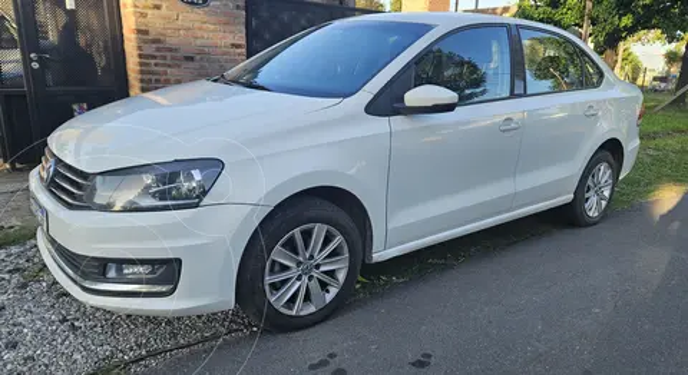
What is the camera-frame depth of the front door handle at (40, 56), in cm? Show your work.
Opposite edges: (29, 56), (51, 58)
Actual size parallel to the image plane ≈ 22.7 cm
Apparent size = √((51 - 29)² + (58 - 56)²) = 22 px
Focal length ≈ 540 px
Distance from the camera = focal length × actual size / apparent size = 540 × 22.7 / 22 = 557.2 cm
